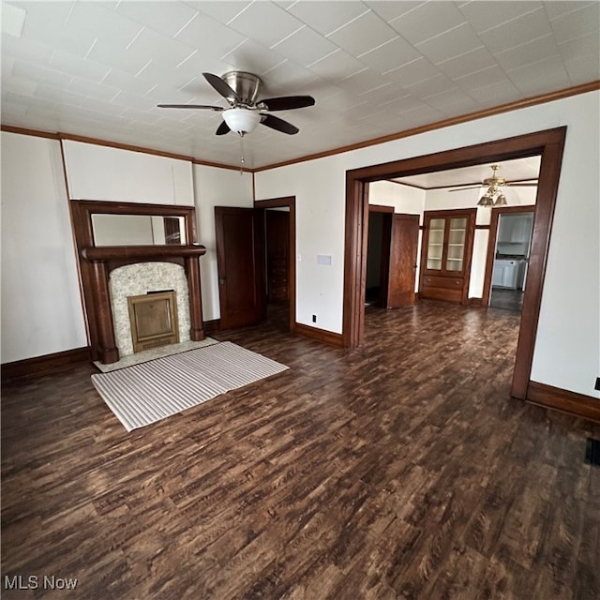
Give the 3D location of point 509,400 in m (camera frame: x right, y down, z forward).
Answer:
(2.09, 1.01, 3.04)

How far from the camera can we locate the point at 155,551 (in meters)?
1.59

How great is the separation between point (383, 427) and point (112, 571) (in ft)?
6.61

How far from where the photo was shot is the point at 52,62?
2127 millimetres

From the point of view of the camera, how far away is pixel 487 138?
2.97 meters

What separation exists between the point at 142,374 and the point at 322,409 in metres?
2.24

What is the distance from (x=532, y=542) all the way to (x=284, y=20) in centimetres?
315

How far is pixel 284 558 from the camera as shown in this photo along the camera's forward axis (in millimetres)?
1553

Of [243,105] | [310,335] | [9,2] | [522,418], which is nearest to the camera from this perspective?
[9,2]

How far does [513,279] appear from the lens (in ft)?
29.2

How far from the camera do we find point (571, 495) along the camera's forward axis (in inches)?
75.9

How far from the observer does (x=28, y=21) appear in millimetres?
1722

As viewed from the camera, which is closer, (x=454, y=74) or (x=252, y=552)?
(x=252, y=552)

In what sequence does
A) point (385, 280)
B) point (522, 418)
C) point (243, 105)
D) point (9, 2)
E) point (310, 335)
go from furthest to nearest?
point (385, 280)
point (310, 335)
point (522, 418)
point (243, 105)
point (9, 2)

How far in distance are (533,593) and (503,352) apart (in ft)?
11.2

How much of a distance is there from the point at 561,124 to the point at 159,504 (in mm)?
4181

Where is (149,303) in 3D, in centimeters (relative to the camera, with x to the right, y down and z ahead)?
(-220, 5, 445)

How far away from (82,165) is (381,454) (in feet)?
14.8

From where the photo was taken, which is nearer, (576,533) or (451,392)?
(576,533)

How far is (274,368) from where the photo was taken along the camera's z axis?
379cm

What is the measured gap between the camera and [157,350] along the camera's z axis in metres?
4.46

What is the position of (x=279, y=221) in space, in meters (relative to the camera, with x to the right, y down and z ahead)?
(-0.49, -1.89, 7.34)

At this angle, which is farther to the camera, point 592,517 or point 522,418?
point 522,418
